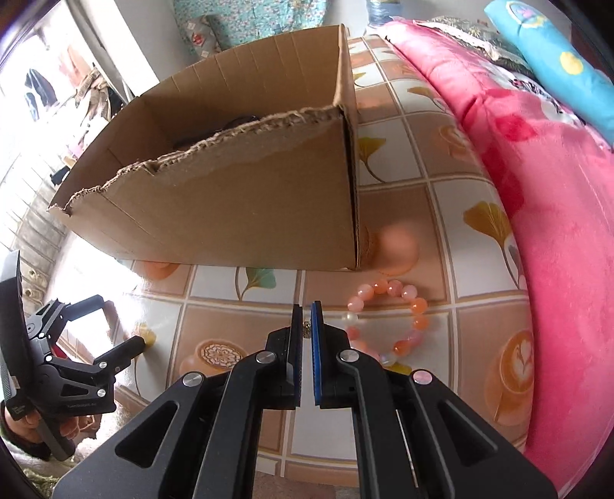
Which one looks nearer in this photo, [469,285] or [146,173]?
[146,173]

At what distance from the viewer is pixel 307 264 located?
15.3 centimetres

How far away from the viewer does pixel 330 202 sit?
92 millimetres

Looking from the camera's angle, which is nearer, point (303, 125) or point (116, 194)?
point (303, 125)

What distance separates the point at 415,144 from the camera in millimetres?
184

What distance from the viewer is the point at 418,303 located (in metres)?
0.12

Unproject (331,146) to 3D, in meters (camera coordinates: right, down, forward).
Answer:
(0.009, -0.033, 0.067)

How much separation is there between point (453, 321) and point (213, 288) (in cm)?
17.0

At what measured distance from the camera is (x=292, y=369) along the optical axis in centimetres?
7.7

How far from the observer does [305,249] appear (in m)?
0.13

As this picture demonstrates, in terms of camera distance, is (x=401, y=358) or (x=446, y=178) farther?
(x=446, y=178)

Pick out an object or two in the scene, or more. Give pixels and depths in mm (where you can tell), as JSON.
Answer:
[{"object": "small gold charm", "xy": [307, 329]}, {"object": "torn brown cardboard box", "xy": [245, 200], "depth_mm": 97}, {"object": "tiled tablecloth", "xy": [453, 214], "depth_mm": 143}]

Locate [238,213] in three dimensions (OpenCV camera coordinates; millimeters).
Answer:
(-31, -19, 107)

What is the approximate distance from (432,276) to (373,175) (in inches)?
3.93

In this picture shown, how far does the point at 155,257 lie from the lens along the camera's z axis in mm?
189

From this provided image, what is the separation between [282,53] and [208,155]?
0.723 ft

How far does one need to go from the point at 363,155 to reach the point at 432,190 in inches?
2.96

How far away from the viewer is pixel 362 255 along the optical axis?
0.514ft
